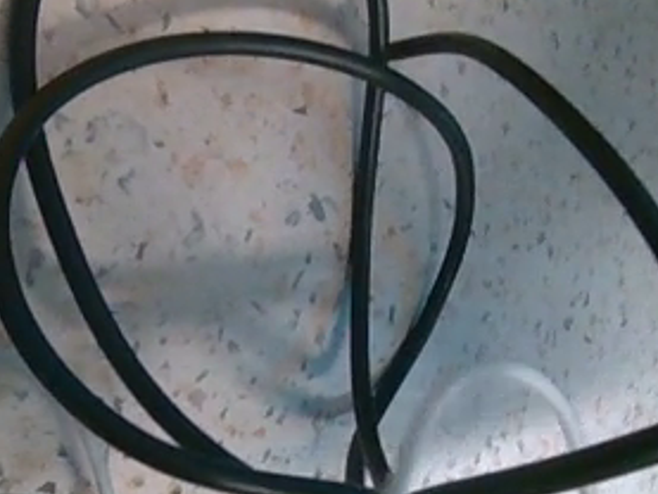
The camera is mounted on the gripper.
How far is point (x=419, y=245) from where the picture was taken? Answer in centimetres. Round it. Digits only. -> 18
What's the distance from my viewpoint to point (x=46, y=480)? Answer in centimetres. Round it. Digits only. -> 12
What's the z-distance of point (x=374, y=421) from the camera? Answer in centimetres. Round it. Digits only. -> 16
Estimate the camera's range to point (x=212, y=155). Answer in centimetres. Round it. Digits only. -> 13
